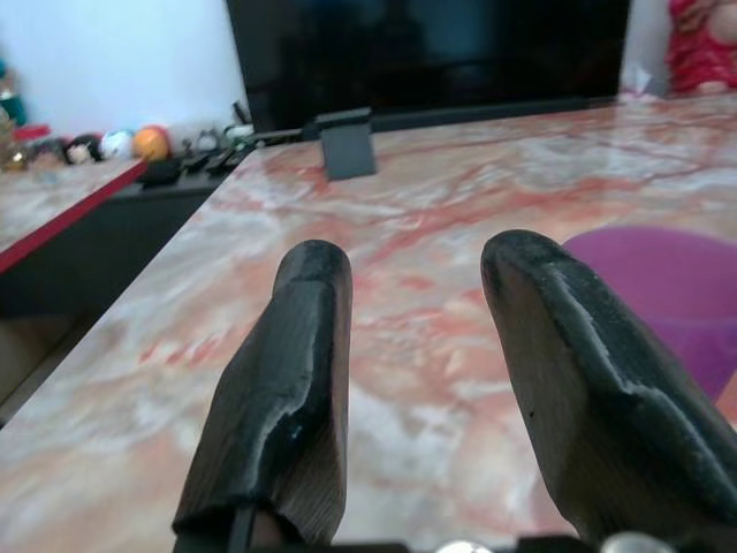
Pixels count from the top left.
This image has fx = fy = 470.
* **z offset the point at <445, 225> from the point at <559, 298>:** 38.2 cm.
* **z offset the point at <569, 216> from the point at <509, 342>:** 33.8 cm.
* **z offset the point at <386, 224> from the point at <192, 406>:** 20.0 cm.
